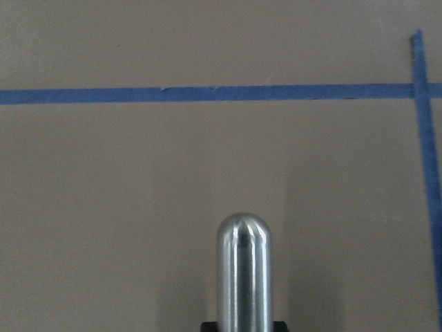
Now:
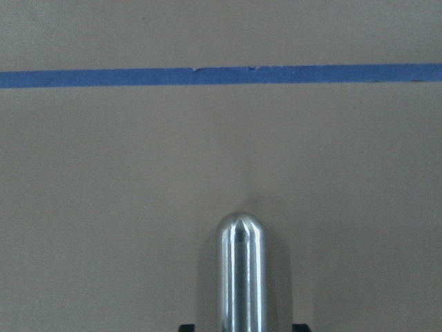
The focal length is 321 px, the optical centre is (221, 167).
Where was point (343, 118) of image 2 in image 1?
[288, 130]
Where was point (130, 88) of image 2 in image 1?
[107, 105]
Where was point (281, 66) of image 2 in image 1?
[236, 86]
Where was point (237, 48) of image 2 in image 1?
[199, 71]
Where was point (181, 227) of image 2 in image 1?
[152, 224]
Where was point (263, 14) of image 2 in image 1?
[220, 42]
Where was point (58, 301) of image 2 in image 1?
[44, 291]
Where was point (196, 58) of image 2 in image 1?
[164, 79]
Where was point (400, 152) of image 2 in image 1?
[335, 158]
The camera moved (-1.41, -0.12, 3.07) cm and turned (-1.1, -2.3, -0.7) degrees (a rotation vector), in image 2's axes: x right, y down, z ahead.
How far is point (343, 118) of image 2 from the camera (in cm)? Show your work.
In image 1: (288, 130)
Lens distortion: small
Corrected for the turn = (288, 130) rotated by (1.1, 2.3, 0.7) degrees = (302, 124)
Parallax in x = 302 - 343 = -41 px
Pixels from centre = 302 - 221 = 81 px
Depth = (focal length * move right - pixels from centre * move ahead) / parallax = (321 * (-1.41) - 81 * 3.07) / (-41) = (-452.61 - 248.67) / (-41) = -701.28 / (-41) = 17.1 cm
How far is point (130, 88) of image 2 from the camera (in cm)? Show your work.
In image 1: (107, 105)
Lens distortion: small
Corrected for the turn = (107, 105) rotated by (1.1, 2.3, 0.7) degrees = (122, 98)
Parallax in y = 98 - 88 = 10 px
Pixels from centre = 98 - 167 = -69 px
Depth = (focal length * move down - pixels from centre * move ahead) / parallax = (321 * (-0.12) - (-69) * 3.07) / 10 = (-38.52 - (-211.83)) / 10 = 173.31 / 10 = 17.3 cm
